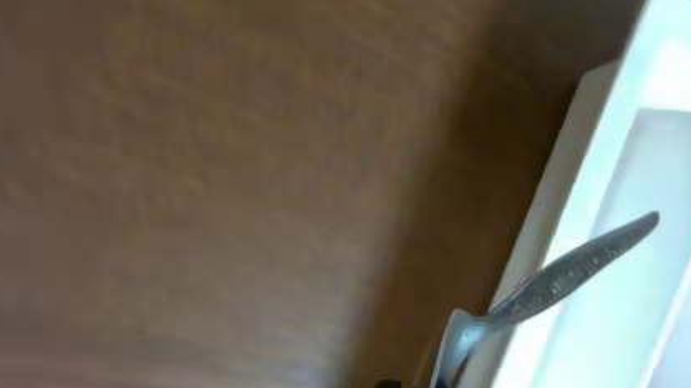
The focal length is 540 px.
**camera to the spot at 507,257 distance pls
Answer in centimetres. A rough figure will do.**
25 centimetres.

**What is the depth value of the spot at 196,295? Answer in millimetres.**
That's 198 millimetres.

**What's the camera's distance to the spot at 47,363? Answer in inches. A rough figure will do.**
The spot at 47,363 sits about 7 inches away.

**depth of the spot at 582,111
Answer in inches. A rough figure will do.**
The camera is 9 inches from the spot at 582,111.

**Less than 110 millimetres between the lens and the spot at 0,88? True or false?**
false

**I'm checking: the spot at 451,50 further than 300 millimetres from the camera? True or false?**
false

